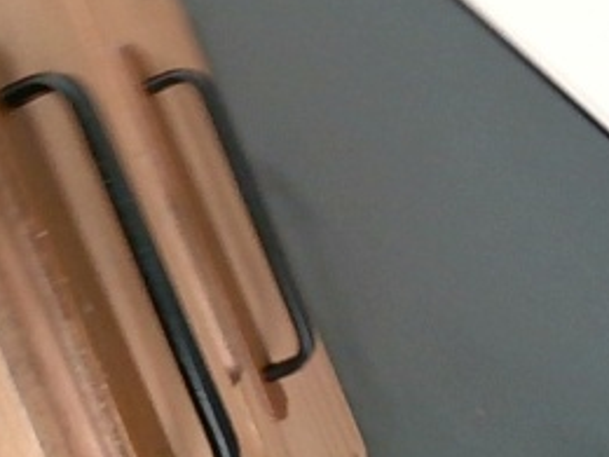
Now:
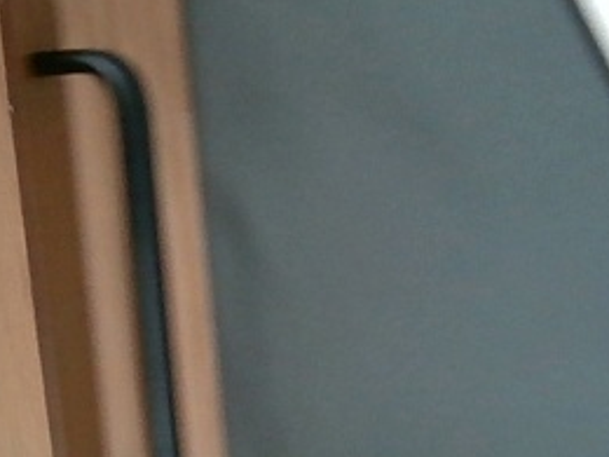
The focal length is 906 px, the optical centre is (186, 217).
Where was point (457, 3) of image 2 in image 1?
out of view
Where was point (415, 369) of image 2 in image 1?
[414, 232]
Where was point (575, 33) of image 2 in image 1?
out of view
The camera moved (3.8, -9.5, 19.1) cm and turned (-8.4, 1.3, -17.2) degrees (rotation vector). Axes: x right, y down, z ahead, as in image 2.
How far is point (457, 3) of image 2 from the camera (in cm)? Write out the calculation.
Match in image 1: out of view, so can't triangulate
Depth ≈ 33.8 cm
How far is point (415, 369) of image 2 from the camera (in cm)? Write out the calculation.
Match in image 1: (414, 232)
Lens distortion: small
With the camera's turn undone = (414, 232) rotated by (8.4, -1.3, 17.2) degrees = (398, 165)
Parallax in y = 165 - 369 = -204 px
Pixels from centre = 165 - 217 = -52 px
Depth = (focal length · move down - pixels from centre · move ahead) / parallax = (906 · (-9.5) - (-52) · 19.1) / (-204) = (-8607 - (-993.2)) / (-204) = -7613.8 / (-204) = 37.3 cm
